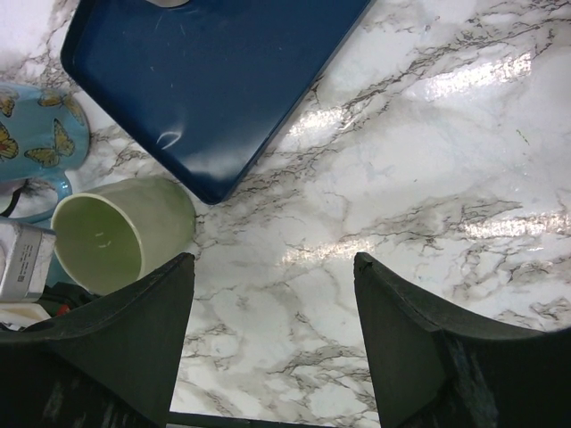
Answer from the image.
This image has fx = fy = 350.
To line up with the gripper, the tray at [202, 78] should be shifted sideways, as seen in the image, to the right.
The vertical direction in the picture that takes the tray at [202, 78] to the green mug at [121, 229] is down.
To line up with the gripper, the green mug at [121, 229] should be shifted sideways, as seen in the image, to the right.
